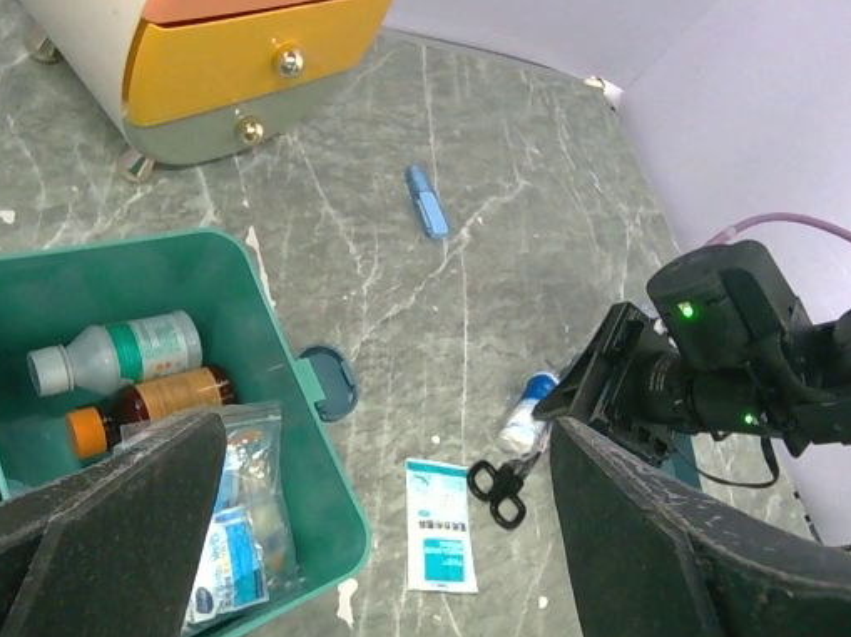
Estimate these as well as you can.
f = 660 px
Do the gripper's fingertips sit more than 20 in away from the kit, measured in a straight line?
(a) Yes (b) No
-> b
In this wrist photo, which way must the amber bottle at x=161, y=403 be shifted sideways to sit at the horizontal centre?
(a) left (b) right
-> b
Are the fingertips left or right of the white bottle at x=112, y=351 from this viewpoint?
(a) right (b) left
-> a
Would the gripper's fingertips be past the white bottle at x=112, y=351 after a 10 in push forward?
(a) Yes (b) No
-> a
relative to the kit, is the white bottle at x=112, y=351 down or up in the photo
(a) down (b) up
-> b
